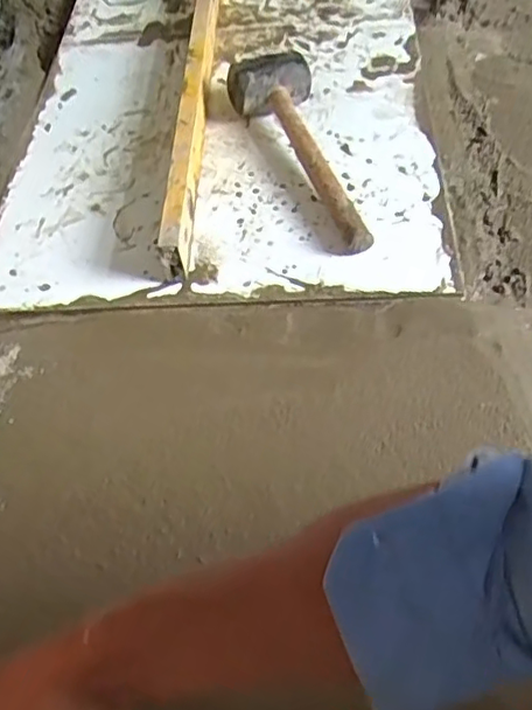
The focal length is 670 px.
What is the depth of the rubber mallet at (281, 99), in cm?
71.8
